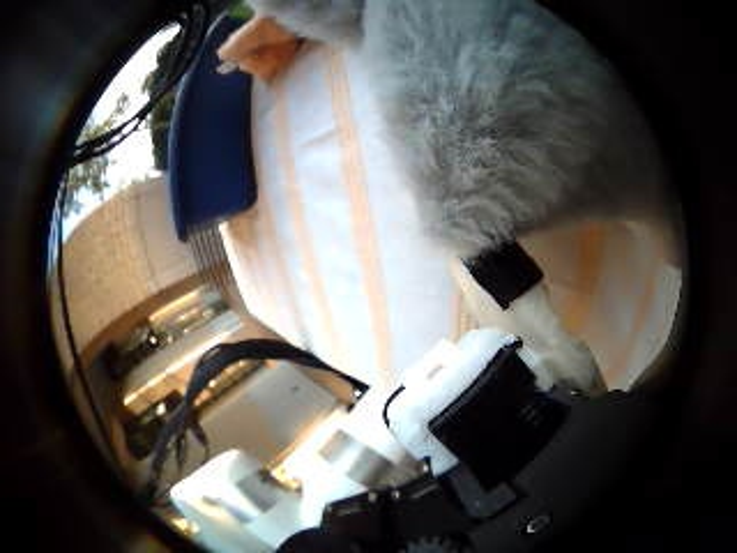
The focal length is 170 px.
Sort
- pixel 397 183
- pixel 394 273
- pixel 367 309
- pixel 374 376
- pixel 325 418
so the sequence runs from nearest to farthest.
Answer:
1. pixel 397 183
2. pixel 394 273
3. pixel 367 309
4. pixel 374 376
5. pixel 325 418

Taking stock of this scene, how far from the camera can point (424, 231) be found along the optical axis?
0.285 ft

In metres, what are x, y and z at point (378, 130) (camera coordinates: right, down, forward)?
(0.007, -0.076, 0.077)

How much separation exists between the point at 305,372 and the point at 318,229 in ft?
12.909

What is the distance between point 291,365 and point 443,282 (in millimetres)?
4576

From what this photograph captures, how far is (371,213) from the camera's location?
0.100 m

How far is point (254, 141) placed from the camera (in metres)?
0.143

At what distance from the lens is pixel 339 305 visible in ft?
0.510

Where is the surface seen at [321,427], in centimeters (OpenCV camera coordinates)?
(-75.7, 263.0, 226.4)

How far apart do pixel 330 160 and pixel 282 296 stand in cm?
19.2

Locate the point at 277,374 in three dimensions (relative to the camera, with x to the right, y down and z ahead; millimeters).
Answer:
(-2066, 2391, 3434)

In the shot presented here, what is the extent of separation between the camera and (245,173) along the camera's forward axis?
15.2 cm

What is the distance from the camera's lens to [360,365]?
7.11 inches

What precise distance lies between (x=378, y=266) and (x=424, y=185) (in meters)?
0.056

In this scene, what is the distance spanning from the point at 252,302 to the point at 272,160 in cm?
34.4

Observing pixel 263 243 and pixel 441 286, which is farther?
pixel 263 243

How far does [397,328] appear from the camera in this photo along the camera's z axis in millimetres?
125

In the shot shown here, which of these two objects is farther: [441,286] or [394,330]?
[394,330]

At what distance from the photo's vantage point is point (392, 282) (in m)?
0.111

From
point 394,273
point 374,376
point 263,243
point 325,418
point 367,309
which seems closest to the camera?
point 394,273

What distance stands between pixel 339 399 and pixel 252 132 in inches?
143.62

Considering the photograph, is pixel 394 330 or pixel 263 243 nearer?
pixel 394 330

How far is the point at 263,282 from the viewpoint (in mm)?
257
